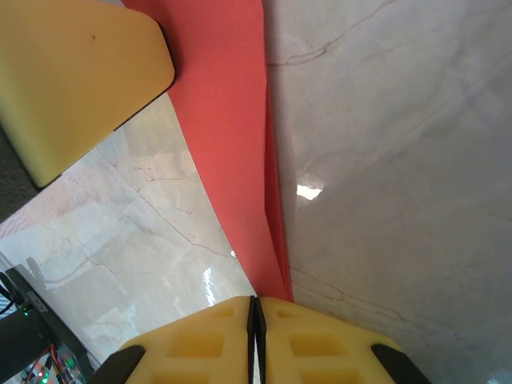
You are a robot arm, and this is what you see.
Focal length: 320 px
Q1. How far is the paper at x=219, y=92 from the fingertips, broken down into sideways, up-down and forward-back in metres?
A1. 0.01 metres left, then 0.06 metres up, then 0.01 metres forward

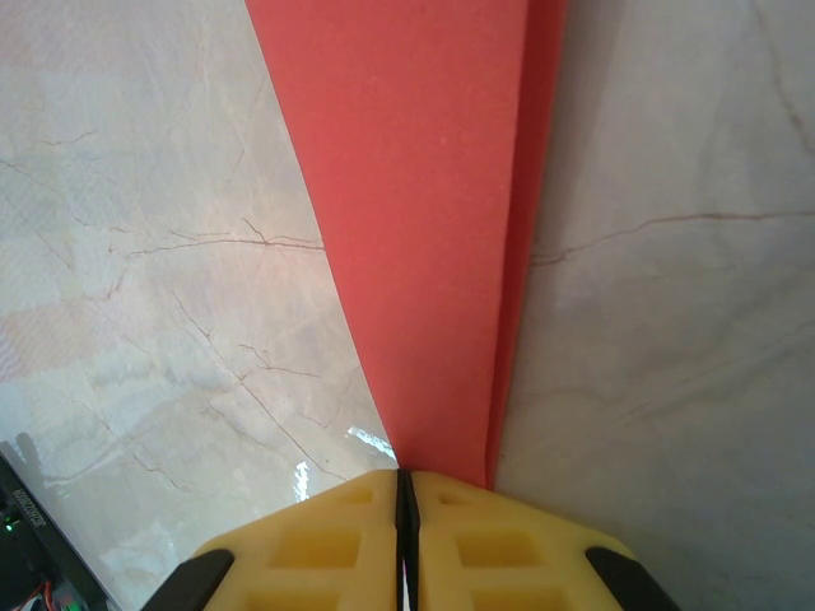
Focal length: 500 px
Q2. How far is the paper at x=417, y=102 from the fingertips, broken down into sideways, up-down and forward-back in metres?
A2. 0.00 metres right, then 0.07 metres up, then 0.00 metres forward

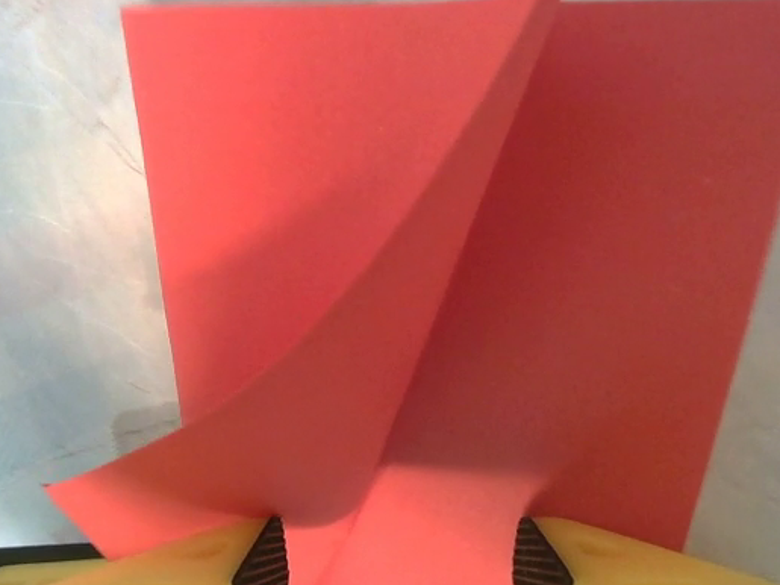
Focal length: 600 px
Q3. How far is the paper at x=390, y=406 from the fingertips, broken down into sideways, up-down and forward-back in metres?
A3. 0.00 metres left, then 0.02 metres up, then 0.01 metres forward

